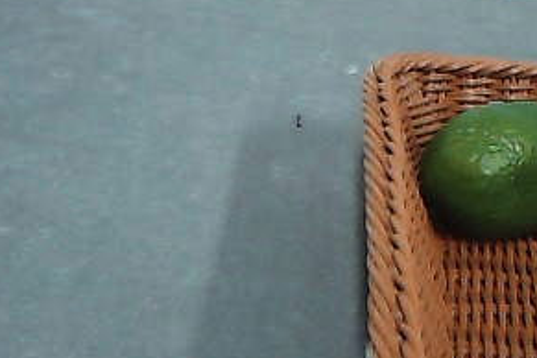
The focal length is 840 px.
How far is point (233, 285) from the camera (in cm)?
34.1
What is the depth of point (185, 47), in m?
0.548
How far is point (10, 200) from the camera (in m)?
0.374
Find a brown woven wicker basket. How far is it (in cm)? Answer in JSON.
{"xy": [464, 312], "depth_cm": 32.5}
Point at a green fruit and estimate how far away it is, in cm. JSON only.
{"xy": [504, 167], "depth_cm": 34.0}
